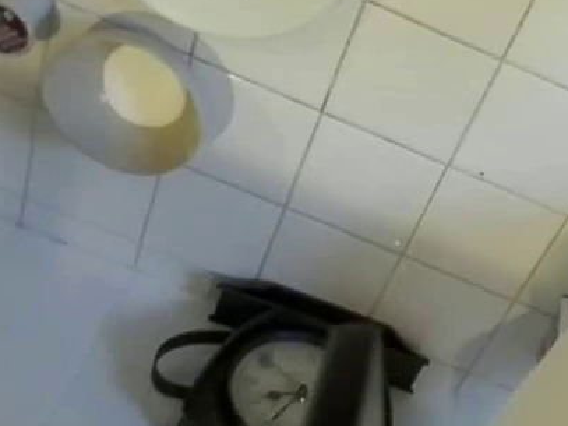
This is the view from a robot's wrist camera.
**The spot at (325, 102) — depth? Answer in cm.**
83.1

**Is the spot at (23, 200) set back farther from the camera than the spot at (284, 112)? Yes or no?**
Yes

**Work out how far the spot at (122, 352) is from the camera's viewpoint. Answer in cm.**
93.9

